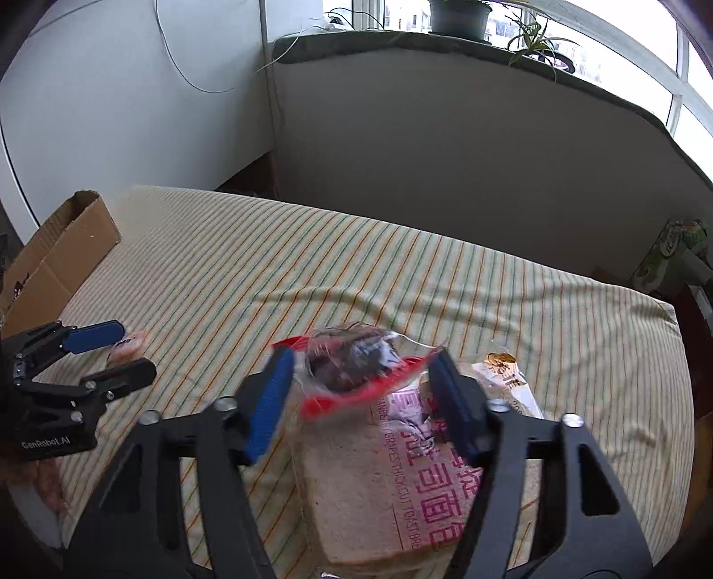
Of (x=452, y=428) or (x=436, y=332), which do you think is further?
(x=436, y=332)

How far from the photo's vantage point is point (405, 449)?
90 mm

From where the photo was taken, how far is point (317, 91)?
53.0 cm

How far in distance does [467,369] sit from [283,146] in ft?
2.472

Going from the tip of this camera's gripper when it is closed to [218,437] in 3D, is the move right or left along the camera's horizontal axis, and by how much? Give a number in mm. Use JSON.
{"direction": "left", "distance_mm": 39}

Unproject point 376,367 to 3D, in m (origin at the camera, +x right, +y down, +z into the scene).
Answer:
(0.007, 0.030, 0.094)

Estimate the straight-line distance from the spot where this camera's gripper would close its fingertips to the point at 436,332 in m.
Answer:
0.059

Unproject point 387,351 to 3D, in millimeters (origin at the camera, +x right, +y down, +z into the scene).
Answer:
(11, 26, 99)

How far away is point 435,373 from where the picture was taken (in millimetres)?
93

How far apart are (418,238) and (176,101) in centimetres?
52.3

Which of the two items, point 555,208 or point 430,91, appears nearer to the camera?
point 430,91

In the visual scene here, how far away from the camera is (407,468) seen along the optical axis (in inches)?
3.31

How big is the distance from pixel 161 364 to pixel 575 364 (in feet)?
0.929

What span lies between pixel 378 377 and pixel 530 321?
5.38 inches

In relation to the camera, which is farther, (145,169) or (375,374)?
(145,169)

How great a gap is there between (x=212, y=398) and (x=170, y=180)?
0.496 m

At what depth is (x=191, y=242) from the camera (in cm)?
22.3

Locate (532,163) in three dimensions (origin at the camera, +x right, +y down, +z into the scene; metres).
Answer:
(0.368, -0.249, 0.454)

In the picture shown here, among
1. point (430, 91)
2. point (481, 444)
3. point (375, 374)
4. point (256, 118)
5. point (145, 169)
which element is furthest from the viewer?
point (256, 118)

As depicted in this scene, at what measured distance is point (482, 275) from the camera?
0.636ft

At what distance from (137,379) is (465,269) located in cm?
23.4

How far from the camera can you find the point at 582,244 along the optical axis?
1.686 ft

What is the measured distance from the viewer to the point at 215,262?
0.206 m

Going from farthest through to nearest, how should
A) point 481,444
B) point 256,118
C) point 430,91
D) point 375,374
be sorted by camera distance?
1. point 256,118
2. point 430,91
3. point 375,374
4. point 481,444

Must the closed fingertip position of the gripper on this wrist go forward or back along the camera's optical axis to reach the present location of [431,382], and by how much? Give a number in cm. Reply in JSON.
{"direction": "back", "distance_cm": 3.3}

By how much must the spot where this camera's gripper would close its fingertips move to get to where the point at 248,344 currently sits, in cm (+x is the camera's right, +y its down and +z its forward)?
(-6.9, 0.3, 2.9)

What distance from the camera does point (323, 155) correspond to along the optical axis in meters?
0.658
